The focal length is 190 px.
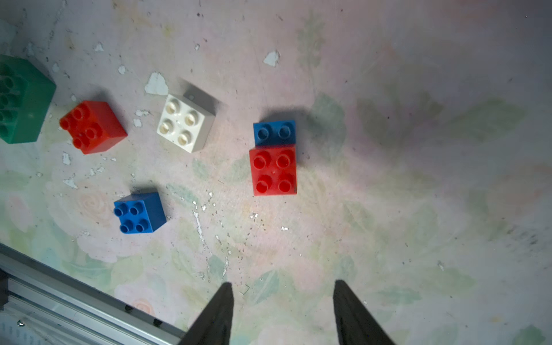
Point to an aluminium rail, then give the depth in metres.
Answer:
[75,295], 0.253 metres

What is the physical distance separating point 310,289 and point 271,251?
5.8cm

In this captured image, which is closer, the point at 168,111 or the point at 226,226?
the point at 168,111

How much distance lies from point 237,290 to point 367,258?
0.142 m

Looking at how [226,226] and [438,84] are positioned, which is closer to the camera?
[438,84]

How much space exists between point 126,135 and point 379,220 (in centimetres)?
24.8

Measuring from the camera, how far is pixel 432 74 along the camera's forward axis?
144mm

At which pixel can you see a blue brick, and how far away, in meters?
(274, 133), 0.148 meters

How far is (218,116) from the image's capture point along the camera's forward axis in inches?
6.69

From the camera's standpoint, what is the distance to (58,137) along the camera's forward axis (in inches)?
7.65

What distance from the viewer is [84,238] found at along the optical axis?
223 mm

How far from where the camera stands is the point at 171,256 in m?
0.215

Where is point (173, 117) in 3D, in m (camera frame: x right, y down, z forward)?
(-0.082, -0.044, 0.155)

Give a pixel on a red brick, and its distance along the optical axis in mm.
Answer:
(274, 170), 136 mm

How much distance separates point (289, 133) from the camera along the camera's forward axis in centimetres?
14.4

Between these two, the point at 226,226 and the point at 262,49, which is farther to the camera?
the point at 226,226

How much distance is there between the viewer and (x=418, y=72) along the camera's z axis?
14.5 cm

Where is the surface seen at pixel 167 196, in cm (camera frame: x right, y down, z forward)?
(-11.1, 1.8, 19.6)

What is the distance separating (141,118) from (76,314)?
272 mm

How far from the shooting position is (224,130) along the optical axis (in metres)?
0.172
